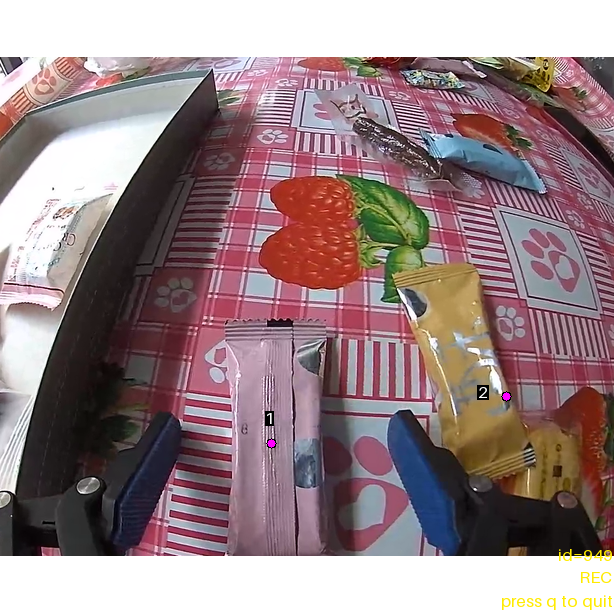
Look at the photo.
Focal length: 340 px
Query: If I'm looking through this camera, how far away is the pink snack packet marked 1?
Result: 11 cm.
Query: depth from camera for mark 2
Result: 10 cm.
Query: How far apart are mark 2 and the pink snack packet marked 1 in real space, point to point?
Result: 9 cm.
